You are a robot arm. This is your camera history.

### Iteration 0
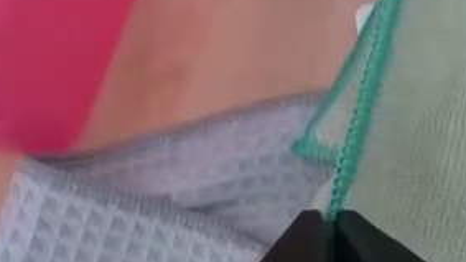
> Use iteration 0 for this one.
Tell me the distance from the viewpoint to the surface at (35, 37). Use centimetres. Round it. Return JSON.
{"estimate_cm": 23}

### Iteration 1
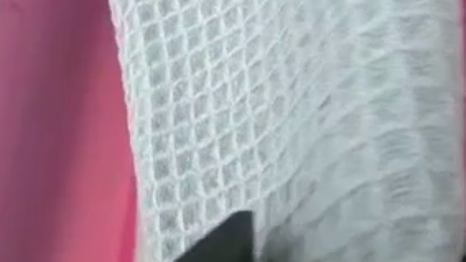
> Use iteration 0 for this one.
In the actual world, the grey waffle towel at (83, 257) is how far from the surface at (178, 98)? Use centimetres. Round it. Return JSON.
{"estimate_cm": 7}
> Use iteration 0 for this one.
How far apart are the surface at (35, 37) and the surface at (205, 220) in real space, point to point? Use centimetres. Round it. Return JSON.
{"estimate_cm": 11}
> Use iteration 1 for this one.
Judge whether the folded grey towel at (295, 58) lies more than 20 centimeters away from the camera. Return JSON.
{"estimate": false}
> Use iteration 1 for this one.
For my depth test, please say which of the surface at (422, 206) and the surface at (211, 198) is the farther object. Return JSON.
{"estimate": "surface at (211, 198)"}
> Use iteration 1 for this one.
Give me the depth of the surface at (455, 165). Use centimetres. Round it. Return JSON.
{"estimate_cm": 8}
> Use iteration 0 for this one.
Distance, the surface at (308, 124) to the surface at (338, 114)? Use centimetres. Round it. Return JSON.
{"estimate_cm": 1}
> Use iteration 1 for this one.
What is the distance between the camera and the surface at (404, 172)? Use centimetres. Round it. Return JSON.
{"estimate_cm": 8}
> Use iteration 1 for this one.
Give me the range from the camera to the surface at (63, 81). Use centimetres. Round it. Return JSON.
{"estimate_cm": 21}
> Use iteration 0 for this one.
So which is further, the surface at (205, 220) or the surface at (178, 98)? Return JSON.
{"estimate": "surface at (178, 98)"}
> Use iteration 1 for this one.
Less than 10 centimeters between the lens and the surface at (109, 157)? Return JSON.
{"estimate": false}
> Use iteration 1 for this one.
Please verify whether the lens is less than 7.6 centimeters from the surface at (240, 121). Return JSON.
{"estimate": false}
